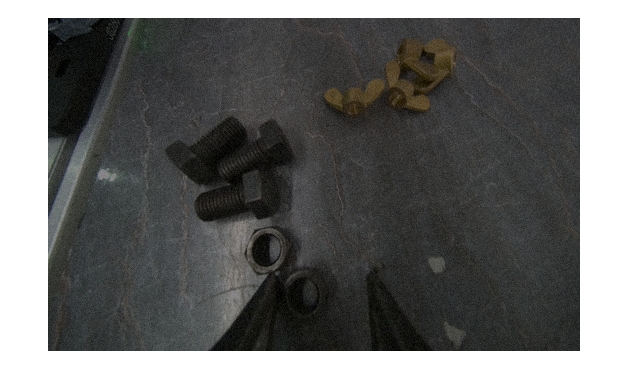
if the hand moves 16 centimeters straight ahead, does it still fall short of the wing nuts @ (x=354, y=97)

No

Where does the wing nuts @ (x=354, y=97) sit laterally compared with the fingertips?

It's 2.3 centimeters to the right.

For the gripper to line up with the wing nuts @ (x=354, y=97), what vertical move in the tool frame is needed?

Offset is 7.9 centimeters up.

